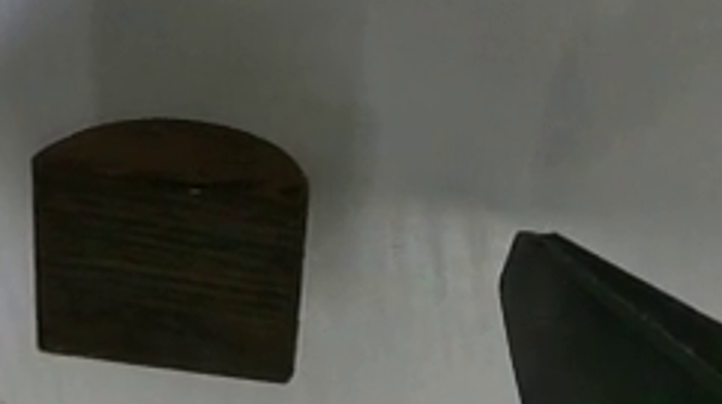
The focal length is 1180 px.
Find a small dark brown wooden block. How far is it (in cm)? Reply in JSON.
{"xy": [169, 252], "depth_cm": 15.0}
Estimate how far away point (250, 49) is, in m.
0.156
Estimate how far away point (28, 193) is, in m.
0.170
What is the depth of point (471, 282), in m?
0.164
